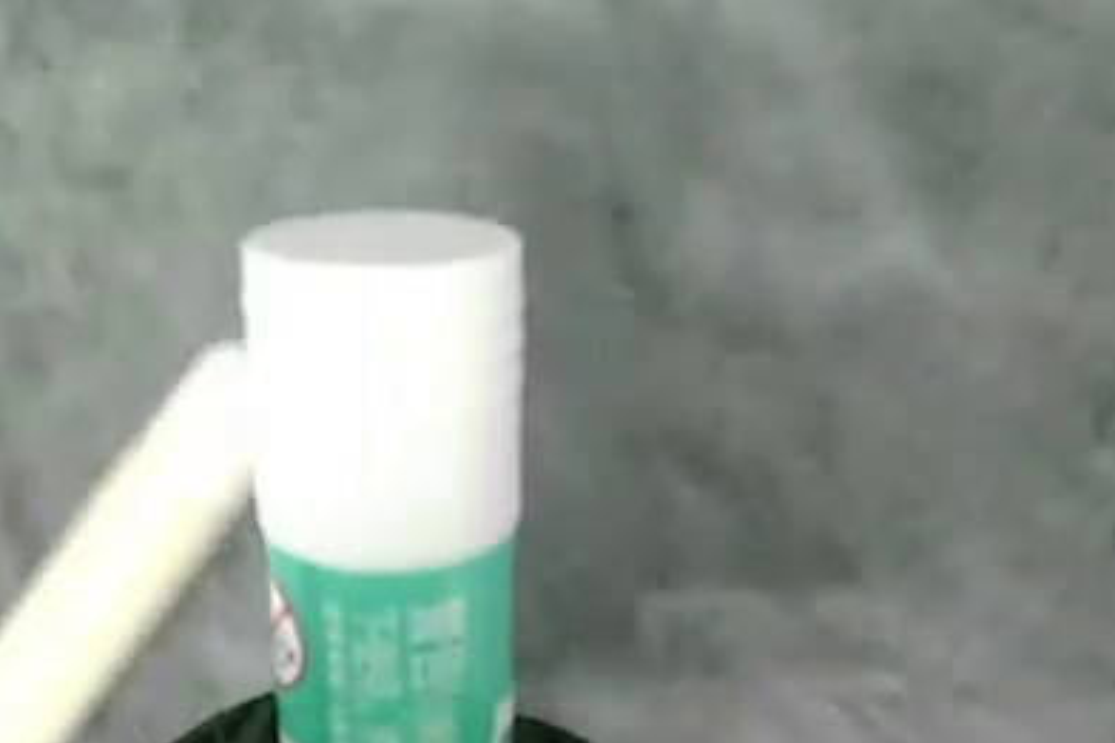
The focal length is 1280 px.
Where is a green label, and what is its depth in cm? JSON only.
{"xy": [391, 659], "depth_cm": 10.7}
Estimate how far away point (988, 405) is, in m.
0.128
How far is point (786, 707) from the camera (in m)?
0.140
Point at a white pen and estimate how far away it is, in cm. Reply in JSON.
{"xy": [157, 516], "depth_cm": 12.9}
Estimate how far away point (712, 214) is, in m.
0.122
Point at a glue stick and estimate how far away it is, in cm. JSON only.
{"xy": [379, 314], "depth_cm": 9.4}
